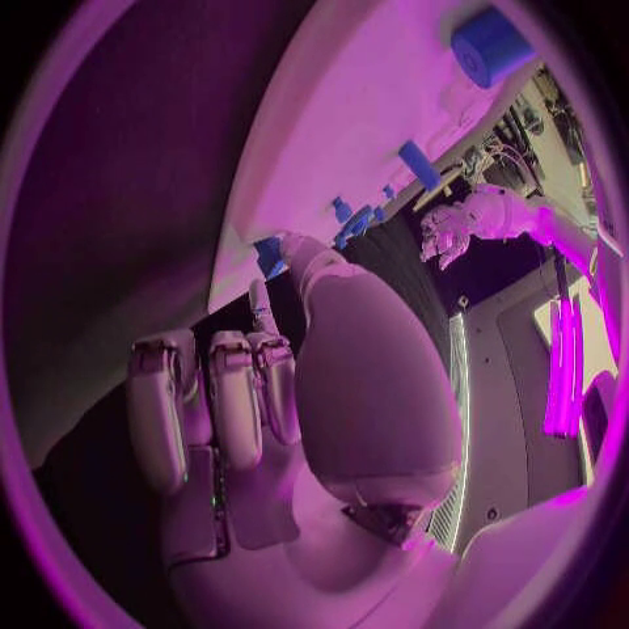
how far away is the point at (x=262, y=220) from the camera in this shot
(Unit: inches) No need to be exact. Answer in JSON. -> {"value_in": 3}
Does the camera see the small blue peg at (x=271, y=256) at a greater distance than the point at (x=300, y=178)? Answer in JSON. -> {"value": true}
Not the pixel distance, the real one: how far is the point at (x=290, y=169) from the small blue peg at (x=271, y=256)? (Unit: inches) No need to be exact. Answer in JSON. -> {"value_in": 2}
If I'm looking through this camera, how far away is the point at (x=153, y=307)? (Unit: inches) No need to be exact. Answer in JSON. -> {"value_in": 4}
